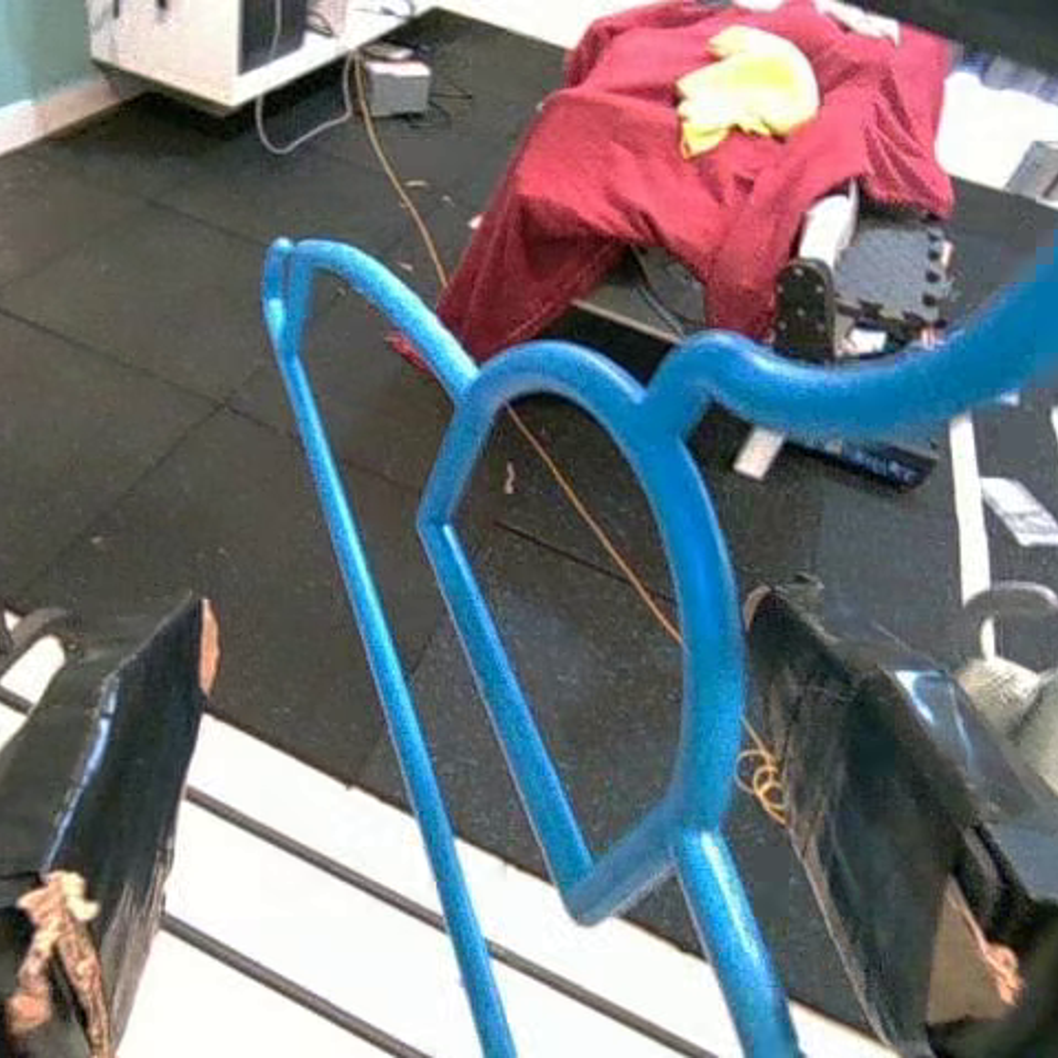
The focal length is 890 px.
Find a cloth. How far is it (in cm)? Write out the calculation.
Location: (761, 87)
Opposite edges: (681, 98), (810, 68)
Size in the image = sqrt((810 - 681)^2 + (98 - 68)^2) = 132 px
Actual size ≈ 17.0 cm
Distance = focal length * actual size / size in the image = 890 * 17.0 / 132 = 114.6 cm
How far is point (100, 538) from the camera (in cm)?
111.5
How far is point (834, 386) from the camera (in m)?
0.072
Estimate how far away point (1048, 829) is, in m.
0.064
